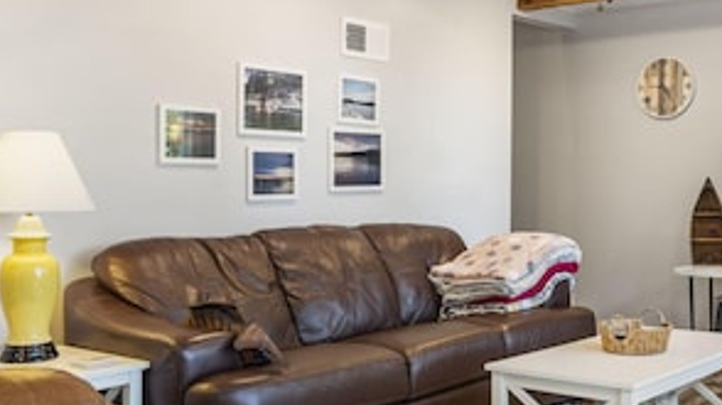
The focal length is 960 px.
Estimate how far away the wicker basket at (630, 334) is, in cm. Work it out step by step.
Edge pixels: (597, 337), (671, 332)
Physical size ≈ 28.2 cm
Size in the image = √((671 − 597)² + (337 − 332)²) = 74 px
Depth = focal length × physical size / size in the image = 960 × 28.2 / 74 = 365.8 cm
